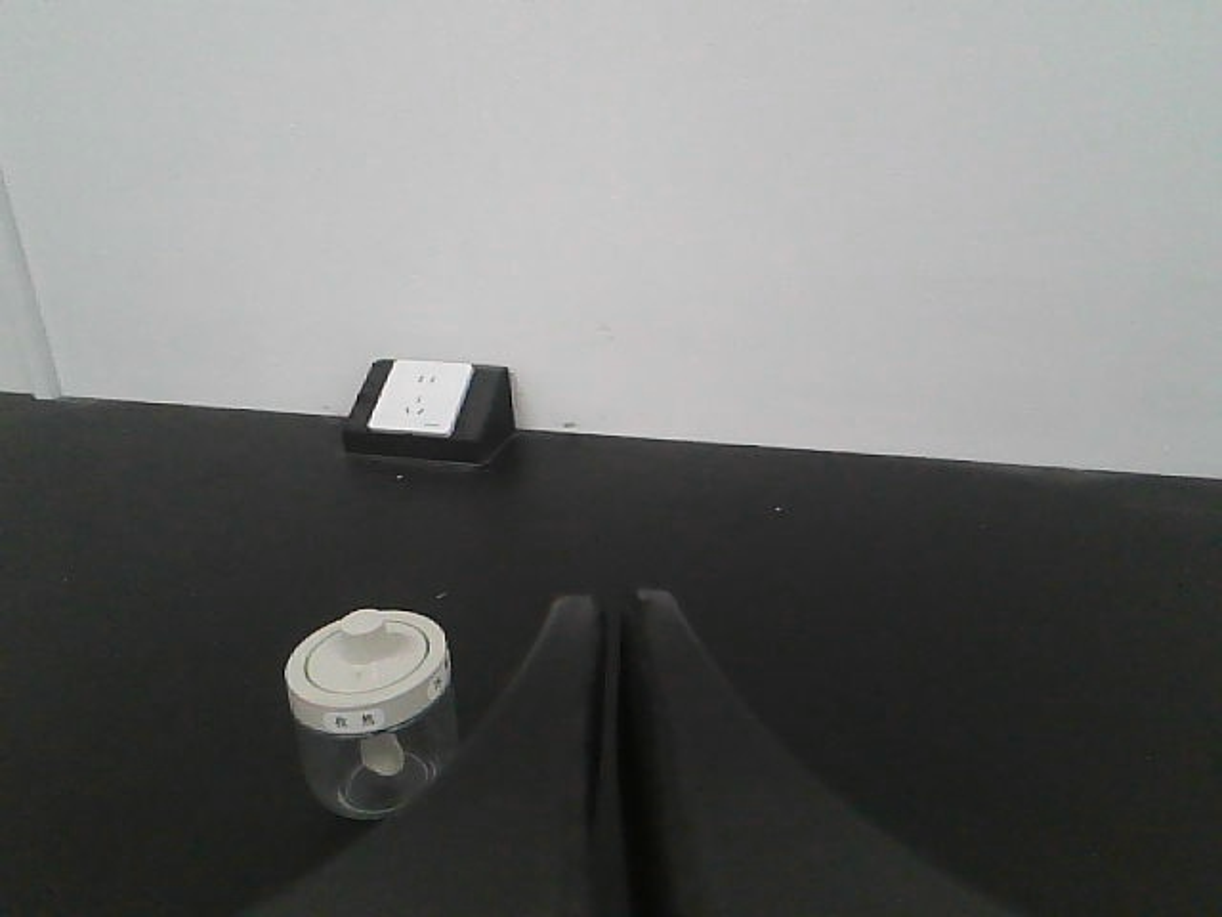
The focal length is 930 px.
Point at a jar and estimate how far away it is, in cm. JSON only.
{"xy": [371, 696], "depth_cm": 44.6}
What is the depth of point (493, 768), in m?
0.080
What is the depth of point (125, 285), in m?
1.027
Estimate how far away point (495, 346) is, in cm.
93.4
